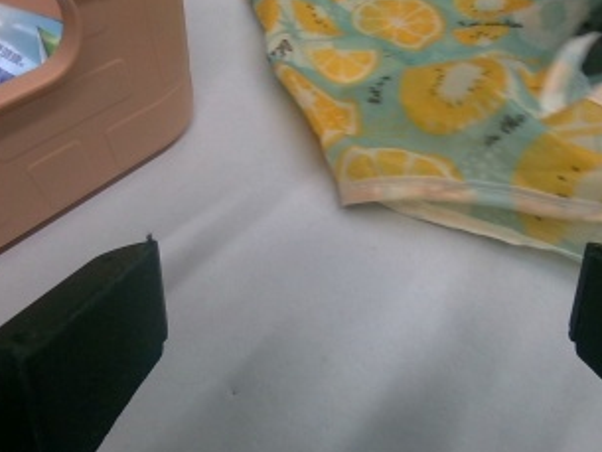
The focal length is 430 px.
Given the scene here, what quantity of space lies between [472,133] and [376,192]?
0.04 m

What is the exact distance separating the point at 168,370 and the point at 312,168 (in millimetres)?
88

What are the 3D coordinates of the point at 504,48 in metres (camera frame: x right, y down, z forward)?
(0.100, -0.087, 0.203)

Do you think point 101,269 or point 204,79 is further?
point 204,79

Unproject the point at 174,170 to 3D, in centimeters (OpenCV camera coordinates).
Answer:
(-4.7, -2.1, 16.5)

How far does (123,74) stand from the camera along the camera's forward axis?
130mm

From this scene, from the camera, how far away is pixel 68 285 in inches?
2.85

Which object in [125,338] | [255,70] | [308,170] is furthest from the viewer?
[255,70]

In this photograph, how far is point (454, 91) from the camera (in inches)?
6.38

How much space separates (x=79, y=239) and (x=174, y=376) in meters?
0.06

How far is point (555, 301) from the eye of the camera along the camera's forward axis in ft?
0.46

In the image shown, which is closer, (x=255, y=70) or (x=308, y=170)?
(x=308, y=170)

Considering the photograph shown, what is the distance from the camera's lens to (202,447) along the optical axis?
114 mm

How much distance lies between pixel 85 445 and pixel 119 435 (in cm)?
5.5

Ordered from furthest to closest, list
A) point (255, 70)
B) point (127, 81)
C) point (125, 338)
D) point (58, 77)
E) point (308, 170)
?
1. point (255, 70)
2. point (308, 170)
3. point (127, 81)
4. point (58, 77)
5. point (125, 338)

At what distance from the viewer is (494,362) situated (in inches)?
5.06

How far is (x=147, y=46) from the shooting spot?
0.13 meters

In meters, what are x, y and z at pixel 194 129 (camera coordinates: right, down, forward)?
(-0.043, -0.039, 0.177)

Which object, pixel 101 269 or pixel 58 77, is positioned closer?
pixel 101 269

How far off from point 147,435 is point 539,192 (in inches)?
5.69

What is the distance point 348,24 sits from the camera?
8.40 inches

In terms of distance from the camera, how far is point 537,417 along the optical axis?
4.71 inches

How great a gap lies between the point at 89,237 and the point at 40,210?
17 mm
